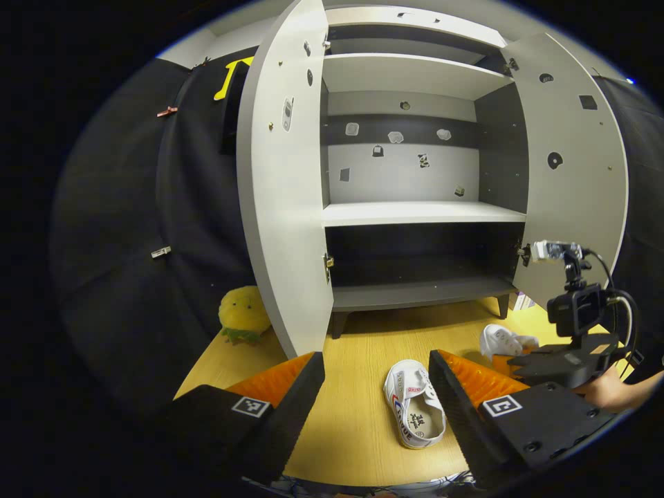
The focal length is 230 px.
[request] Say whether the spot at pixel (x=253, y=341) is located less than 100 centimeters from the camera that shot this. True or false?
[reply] true
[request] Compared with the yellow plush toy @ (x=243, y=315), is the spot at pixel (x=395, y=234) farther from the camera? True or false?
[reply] true
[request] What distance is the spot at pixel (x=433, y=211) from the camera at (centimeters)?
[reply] approximately 43.0 centimeters
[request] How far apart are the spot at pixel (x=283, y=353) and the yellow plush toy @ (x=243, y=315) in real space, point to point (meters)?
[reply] approximately 0.146 meters
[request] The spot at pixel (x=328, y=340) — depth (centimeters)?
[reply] approximately 49.7 centimeters
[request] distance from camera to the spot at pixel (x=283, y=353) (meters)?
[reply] approximately 0.458 meters
